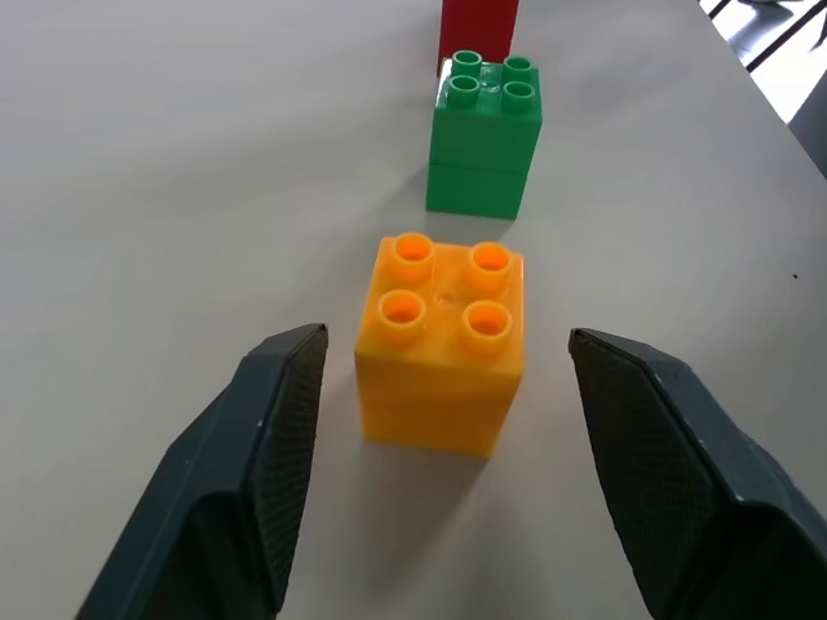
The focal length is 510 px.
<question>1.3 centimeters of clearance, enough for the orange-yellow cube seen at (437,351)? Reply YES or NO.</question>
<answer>NO</answer>
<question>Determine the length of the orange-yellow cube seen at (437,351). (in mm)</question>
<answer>45 millimeters</answer>
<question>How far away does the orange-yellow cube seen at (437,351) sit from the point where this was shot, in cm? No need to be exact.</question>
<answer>9 centimeters</answer>
